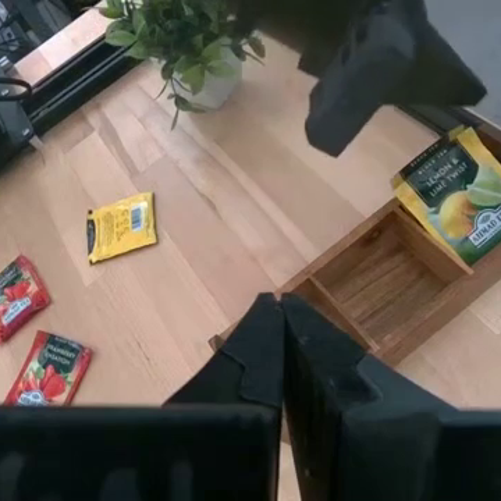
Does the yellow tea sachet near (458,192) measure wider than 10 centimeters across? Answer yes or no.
No.
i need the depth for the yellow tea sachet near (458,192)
It's 29.8 centimeters away.
